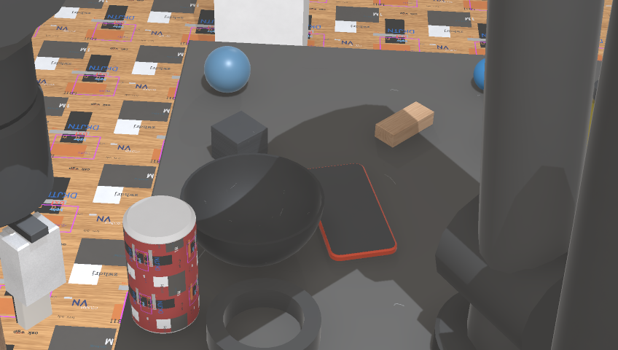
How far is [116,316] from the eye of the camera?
2.344m

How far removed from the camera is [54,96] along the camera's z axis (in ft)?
9.678

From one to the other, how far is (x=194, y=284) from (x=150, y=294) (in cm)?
4.4

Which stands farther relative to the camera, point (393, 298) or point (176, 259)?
point (393, 298)

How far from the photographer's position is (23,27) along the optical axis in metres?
0.519

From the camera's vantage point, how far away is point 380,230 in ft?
3.940

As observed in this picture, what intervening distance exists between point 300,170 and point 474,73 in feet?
1.076

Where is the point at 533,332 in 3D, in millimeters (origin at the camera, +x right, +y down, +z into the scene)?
(187, 131, 954)

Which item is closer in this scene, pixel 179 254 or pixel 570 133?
pixel 570 133

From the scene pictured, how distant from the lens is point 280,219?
1210mm

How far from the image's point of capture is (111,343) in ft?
7.502

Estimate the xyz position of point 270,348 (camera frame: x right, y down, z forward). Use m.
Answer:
(-0.036, 0.158, 1.044)

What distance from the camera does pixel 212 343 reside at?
1055mm

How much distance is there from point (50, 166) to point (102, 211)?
2.012 meters

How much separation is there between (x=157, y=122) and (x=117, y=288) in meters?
0.594

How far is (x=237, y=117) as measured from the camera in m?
1.288

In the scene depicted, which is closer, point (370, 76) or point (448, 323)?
point (448, 323)
